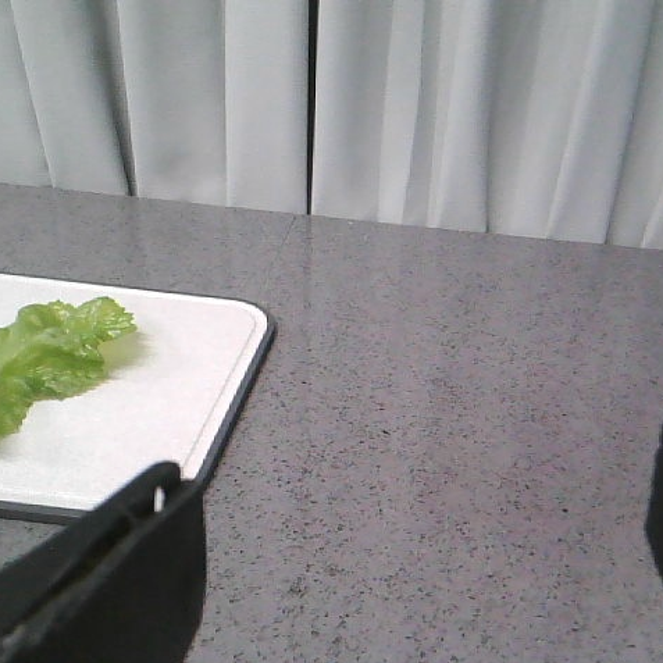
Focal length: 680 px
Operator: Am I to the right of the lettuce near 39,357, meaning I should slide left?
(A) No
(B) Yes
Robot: (B)
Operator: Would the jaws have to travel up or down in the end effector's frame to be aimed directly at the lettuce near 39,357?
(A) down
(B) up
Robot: (A)
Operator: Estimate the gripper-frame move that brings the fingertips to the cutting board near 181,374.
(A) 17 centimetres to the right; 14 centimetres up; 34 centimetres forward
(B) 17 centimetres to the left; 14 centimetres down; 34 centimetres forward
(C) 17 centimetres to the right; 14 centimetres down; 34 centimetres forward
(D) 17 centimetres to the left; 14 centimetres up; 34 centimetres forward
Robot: (B)
